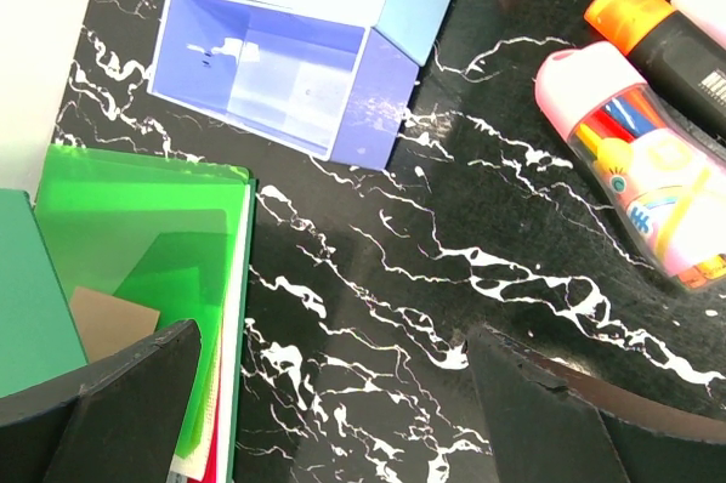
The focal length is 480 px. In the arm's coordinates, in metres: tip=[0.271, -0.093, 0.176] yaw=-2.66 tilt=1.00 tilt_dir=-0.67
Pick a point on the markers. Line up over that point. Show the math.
Markers: at (636, 126)
Where the gripper would land: (480, 309)
Offset right in the image ≈ 0.082 m
Offset up in the image ≈ 0.088 m
Image right, in the arm's axes = (cos(yaw), sin(yaw)) = (cos(-2.66), sin(-2.66)) = (-0.886, -0.463)
Image up, in the arm's axes = (-sin(yaw), cos(yaw)) = (0.463, -0.886)
Move = offset right * image right + offset up * image up = 0.082 * (-0.886, -0.463) + 0.088 * (0.463, -0.886) = (-0.032, -0.116) m
New position = tip + move = (0.271, -0.093) + (-0.032, -0.116) = (0.239, -0.209) m
Length of the move = sqrt((-0.032)^2 + (-0.116)^2) = 0.120 m
Lined up before the move (within 0.02 m)? 0.120 >= 0.02, so no
